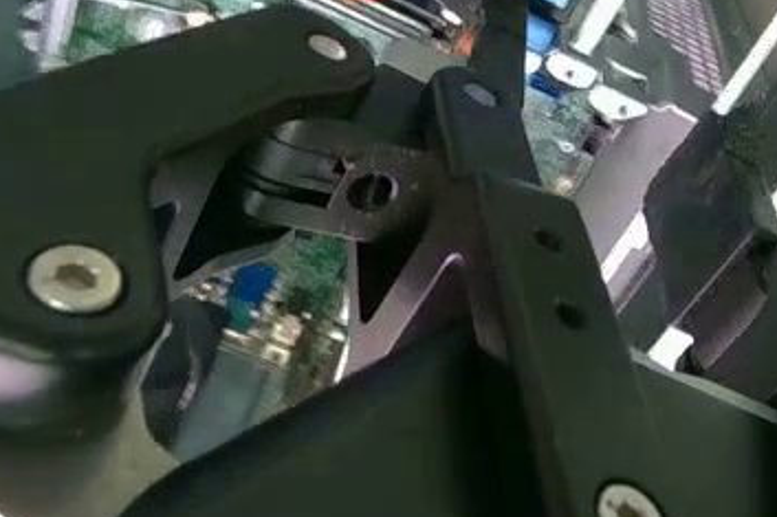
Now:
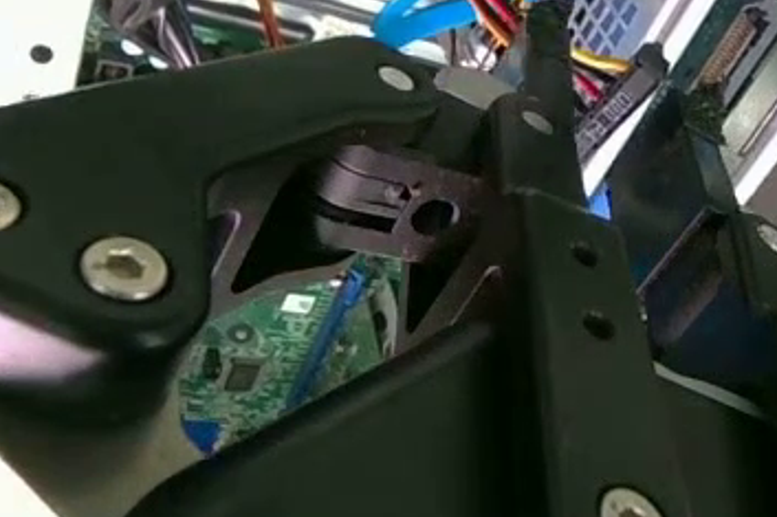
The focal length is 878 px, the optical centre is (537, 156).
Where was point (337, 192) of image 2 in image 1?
moved
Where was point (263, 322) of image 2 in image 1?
hidden
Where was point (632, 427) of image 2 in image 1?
on the gripper
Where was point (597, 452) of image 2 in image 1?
on the gripper
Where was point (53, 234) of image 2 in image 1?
on the gripper
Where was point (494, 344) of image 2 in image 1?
on the gripper
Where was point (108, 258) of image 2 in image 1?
on the gripper
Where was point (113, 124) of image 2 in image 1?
on the gripper
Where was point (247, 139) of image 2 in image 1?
on the gripper
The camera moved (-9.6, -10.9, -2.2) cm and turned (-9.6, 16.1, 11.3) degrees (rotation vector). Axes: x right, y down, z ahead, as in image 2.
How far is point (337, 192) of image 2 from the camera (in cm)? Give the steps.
Match in image 1: it moved, so can't triangulate
Depth by eye ≈ 10.3 cm
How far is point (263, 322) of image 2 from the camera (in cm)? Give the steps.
Match in image 1: hidden, so can't triangulate
Depth by eye ≈ 40.2 cm
